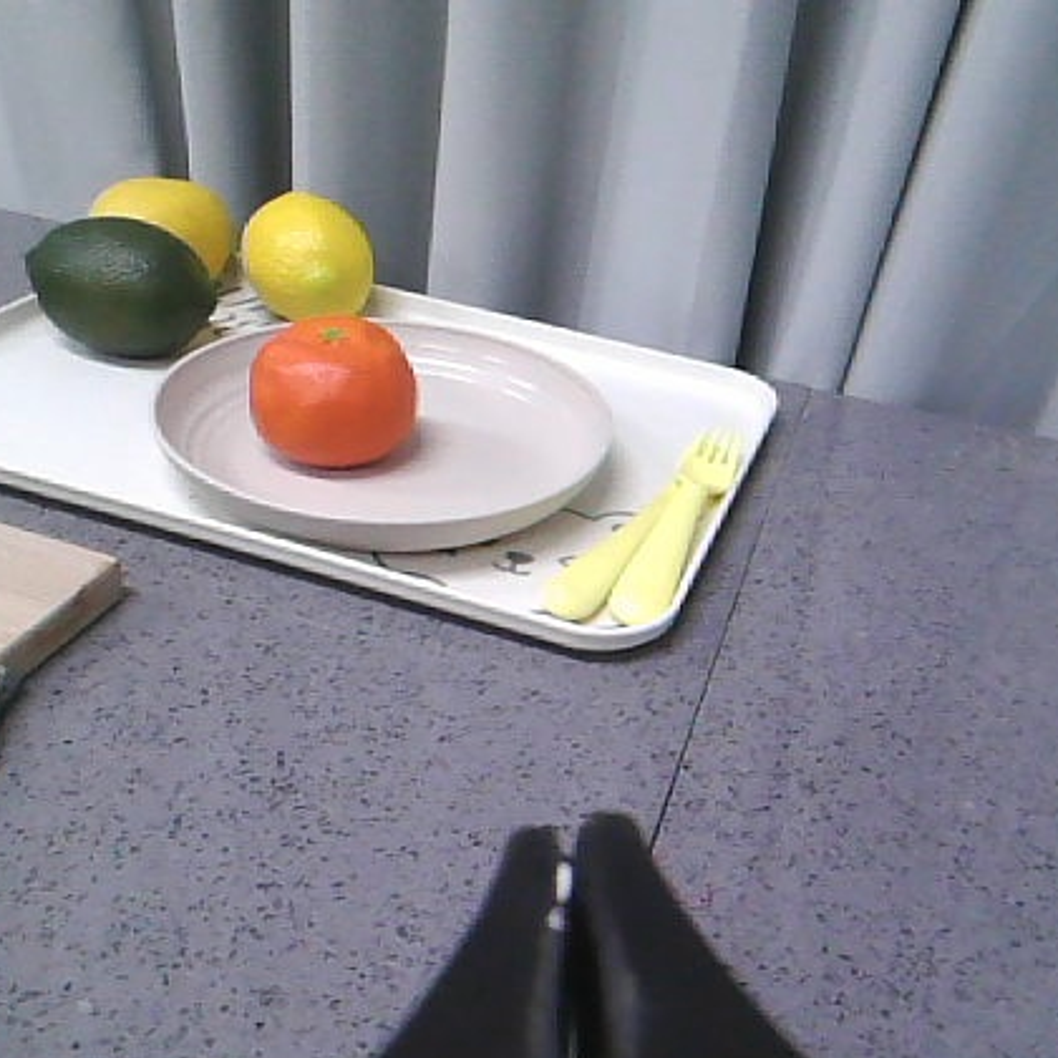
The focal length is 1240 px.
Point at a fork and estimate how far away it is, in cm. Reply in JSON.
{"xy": [648, 585], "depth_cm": 47.4}
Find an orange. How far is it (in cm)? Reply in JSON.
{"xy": [333, 379], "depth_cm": 50.6}
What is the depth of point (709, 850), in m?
0.377
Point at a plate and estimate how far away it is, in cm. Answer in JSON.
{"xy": [512, 426], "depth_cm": 59.9}
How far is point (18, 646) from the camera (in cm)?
40.2
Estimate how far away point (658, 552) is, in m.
0.493
